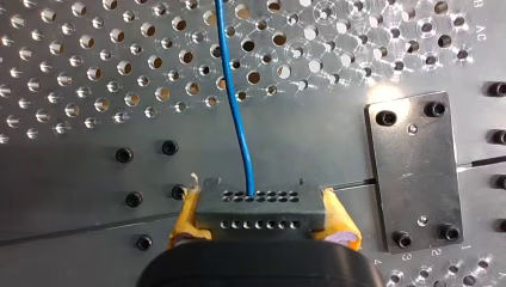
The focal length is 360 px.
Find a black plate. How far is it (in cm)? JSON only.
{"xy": [413, 173], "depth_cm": 23.1}
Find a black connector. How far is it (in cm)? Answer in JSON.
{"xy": [259, 209], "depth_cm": 11.1}
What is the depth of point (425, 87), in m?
0.228
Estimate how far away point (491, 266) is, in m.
0.243
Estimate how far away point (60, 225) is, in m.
0.246
